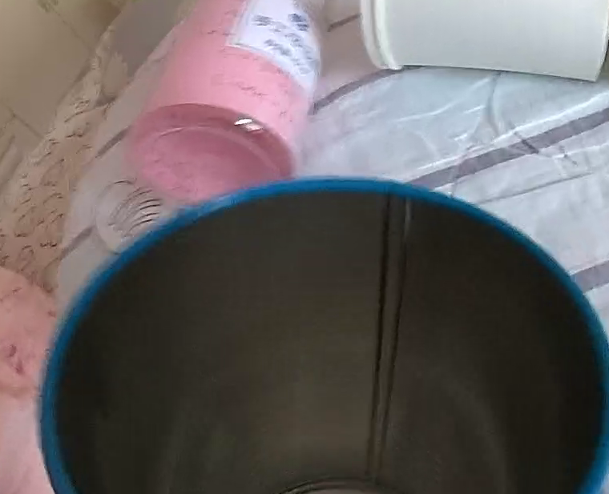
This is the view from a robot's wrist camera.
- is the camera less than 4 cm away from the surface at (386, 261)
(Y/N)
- N.
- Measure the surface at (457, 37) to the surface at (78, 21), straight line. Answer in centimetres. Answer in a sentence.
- The real-world distance between the surface at (457, 37) and the surface at (78, 21) is approximately 195.8 cm.
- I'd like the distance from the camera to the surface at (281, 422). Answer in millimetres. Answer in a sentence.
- The range from the camera to the surface at (281, 422) is 106 mm.
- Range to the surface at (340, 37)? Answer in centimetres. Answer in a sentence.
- The depth of the surface at (340, 37) is 24.3 cm.
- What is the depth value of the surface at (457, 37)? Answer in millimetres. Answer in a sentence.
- In camera coordinates, the surface at (457, 37) has a depth of 172 mm.
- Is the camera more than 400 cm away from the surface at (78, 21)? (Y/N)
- N.
